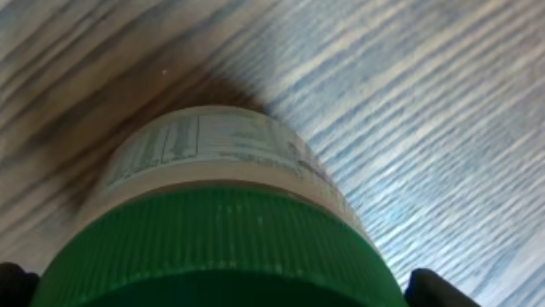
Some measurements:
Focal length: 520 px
Operator: Which sits further from the lens, point (499, 190) or point (208, 233)? Tell me briefly.
Robot: I'd go with point (499, 190).
Operator: From the camera's point of view, which is nearer: point (139, 49) or point (219, 137)? Tell me briefly.
Robot: I'd say point (219, 137).
Operator: How far does point (499, 61) lie from the point of view of this shot (metres)? Tell me briefly.
Robot: Somewhere near 0.159 metres.
Operator: Give me the direct distance from point (282, 201) to point (208, 233). Report lengths in metres. Tell me briefly.
Robot: The distance is about 0.015 metres.
Operator: How far does point (31, 293) lie from the point of view of this shot (metres)? Tell me briefly.
Robot: The depth is 0.087 metres.
Operator: Would you say point (282, 201) sits under 0.1 metres away from the camera? Answer yes or no.
Robot: yes
